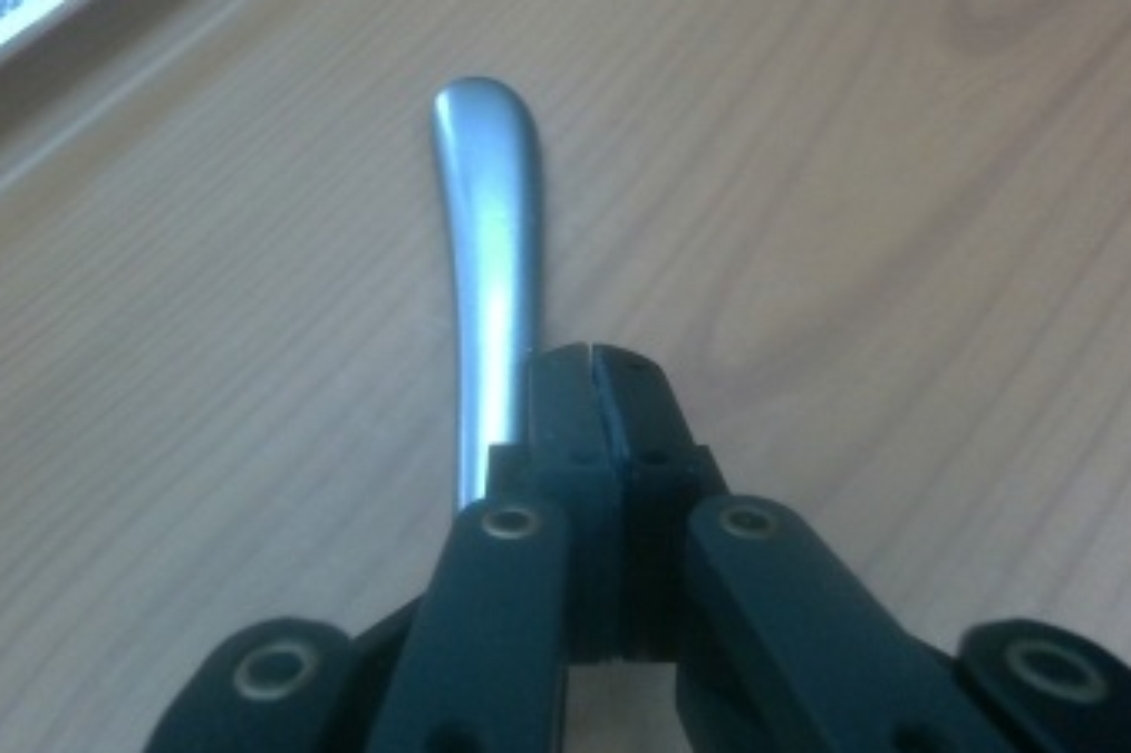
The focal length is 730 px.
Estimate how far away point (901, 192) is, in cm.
13.5
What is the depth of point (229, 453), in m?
0.11
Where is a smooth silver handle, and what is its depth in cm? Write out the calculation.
Pixel: (490, 212)
Endpoints: (458, 293), (541, 287)
Apparent size = √((541 − 458)² + (293 − 287)²) = 83 px
True size ≈ 1.4 cm
Distance from the camera = focal length × true size / apparent size = 730 × 1.4 / 83 = 12.3 cm
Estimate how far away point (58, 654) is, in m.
0.10
